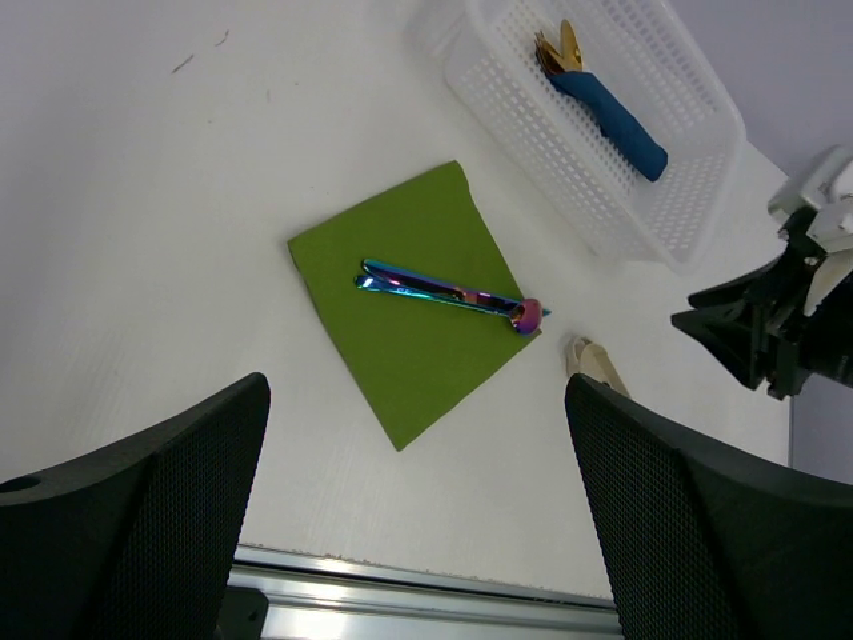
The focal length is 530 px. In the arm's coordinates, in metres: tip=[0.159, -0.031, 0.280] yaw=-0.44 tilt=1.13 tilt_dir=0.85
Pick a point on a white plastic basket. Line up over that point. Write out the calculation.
White plastic basket: pixel (533, 147)
Spot straight below the gripper: (232, 406)
Error right in the picture ≈ 0.254 m
Error up in the picture ≈ 0.249 m
Picture right, in the arm's axes = (cos(yaw), sin(yaw)) = (cos(-0.44), sin(-0.44)) = (0.905, -0.426)
Picture up, in the arm's axes = (-sin(yaw), cos(yaw)) = (0.426, 0.905)
Move = error right · picture right + error up · picture up = 0.254 · (0.905, -0.426) + 0.249 · (0.426, 0.905) = (0.336, 0.117) m
Goal = tip + move = (0.159, -0.031) + (0.336, 0.117) = (0.495, 0.086) m
Distance to move = √(0.336² + 0.117²) = 0.356 m
Lined up before the move (within 0.02 m)? 0.356 ≥ 0.02, so no
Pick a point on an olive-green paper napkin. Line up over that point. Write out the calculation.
Olive-green paper napkin: pixel (401, 363)
Spot straight below the gripper: (232, 406)
Error right in the picture ≈ 0.138 m
Error up in the picture ≈ 0.038 m
Picture right, in the arm's axes = (cos(yaw), sin(yaw)) = (cos(-0.44), sin(-0.44)) = (0.905, -0.426)
Picture up, in the arm's axes = (-sin(yaw), cos(yaw)) = (0.426, 0.905)
Move = error right · picture right + error up · picture up = 0.138 · (0.905, -0.426) + 0.038 · (0.426, 0.905) = (0.141, -0.024) m
Goal = tip + move = (0.159, -0.031) + (0.141, -0.024) = (0.300, -0.055) m
Distance to move = √(0.141² + (-0.024)²) = 0.143 m
Lined up before the move (within 0.02 m)? 0.143 ≥ 0.02, so no
